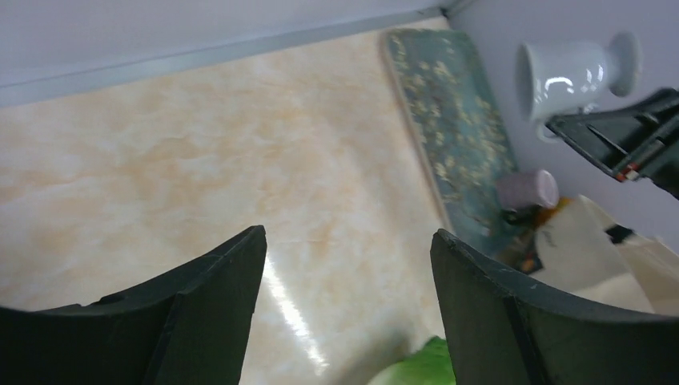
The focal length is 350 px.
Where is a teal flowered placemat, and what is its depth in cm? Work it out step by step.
Pixel: (456, 120)
Opposite edges: (423, 30), (501, 248)
Size in pixels = √((501 − 423)² + (248 − 30)²) = 232 px
Actual size ≈ 45.7 cm
Depth = focal length × actual size ÷ size in pixels = 350 × 45.7 ÷ 232 = 68.9 cm
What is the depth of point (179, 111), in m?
0.372
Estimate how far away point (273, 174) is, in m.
0.425
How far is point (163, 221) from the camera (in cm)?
34.1
